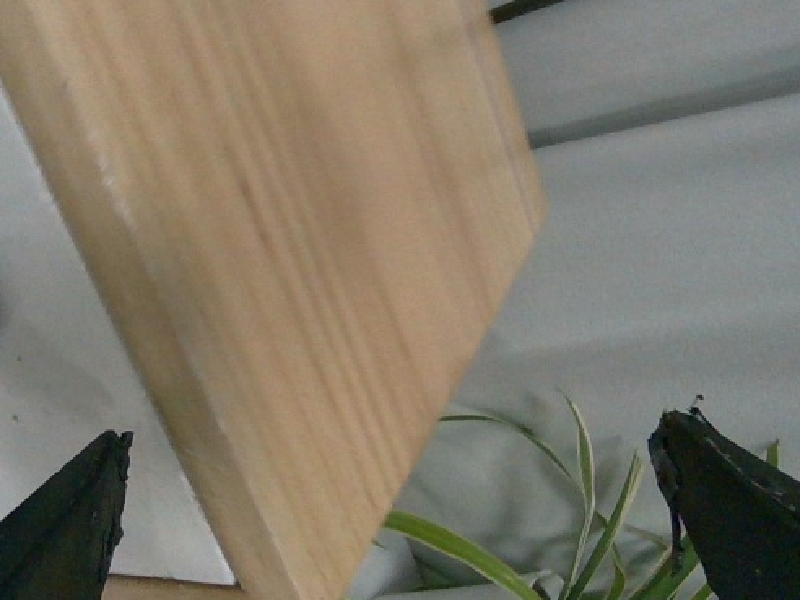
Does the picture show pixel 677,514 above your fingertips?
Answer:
no
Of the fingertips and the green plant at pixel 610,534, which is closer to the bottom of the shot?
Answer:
the green plant at pixel 610,534
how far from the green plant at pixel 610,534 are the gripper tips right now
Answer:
37.9 centimeters
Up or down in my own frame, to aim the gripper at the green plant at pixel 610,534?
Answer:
down
